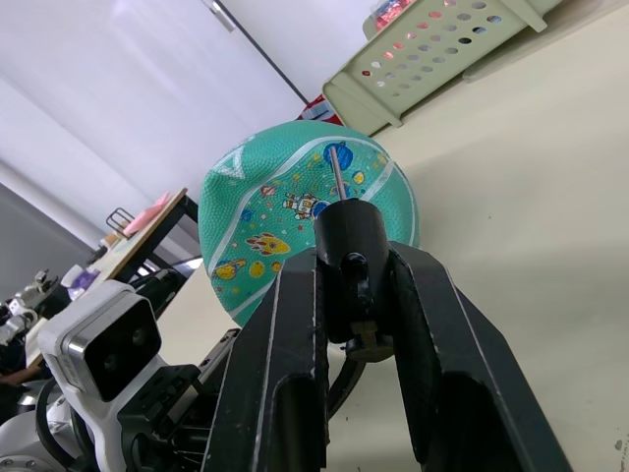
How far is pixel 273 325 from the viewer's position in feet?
0.221

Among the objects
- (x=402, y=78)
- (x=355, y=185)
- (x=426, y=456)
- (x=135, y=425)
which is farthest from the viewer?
(x=402, y=78)

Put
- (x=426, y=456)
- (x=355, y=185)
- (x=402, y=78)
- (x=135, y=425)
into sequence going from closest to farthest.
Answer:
(x=426, y=456)
(x=135, y=425)
(x=355, y=185)
(x=402, y=78)

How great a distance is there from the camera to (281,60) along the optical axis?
1.010 meters

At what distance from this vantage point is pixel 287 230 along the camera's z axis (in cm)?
29.3

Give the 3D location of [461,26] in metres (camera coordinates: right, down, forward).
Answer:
(0.168, -0.238, 0.436)

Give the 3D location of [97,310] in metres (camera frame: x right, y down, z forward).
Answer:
(-0.109, 0.038, 0.191)

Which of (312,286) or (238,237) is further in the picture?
(238,237)

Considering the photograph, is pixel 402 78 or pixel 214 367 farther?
pixel 402 78

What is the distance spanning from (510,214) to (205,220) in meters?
0.225

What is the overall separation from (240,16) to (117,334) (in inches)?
39.29

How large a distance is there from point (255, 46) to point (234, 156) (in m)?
0.900

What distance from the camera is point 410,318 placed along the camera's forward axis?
7.2 centimetres

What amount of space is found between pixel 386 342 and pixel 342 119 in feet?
1.711

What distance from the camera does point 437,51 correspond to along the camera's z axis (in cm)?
46.3

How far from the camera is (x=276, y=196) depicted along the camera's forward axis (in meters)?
0.279

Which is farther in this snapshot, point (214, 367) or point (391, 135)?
point (391, 135)

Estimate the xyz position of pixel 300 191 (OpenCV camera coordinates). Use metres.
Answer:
(-0.010, -0.030, 0.271)

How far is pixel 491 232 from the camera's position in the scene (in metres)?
0.276

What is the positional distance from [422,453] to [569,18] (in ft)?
1.630

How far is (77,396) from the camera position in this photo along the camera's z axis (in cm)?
18.4

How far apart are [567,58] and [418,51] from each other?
0.555 feet

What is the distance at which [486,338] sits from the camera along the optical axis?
0.064 meters
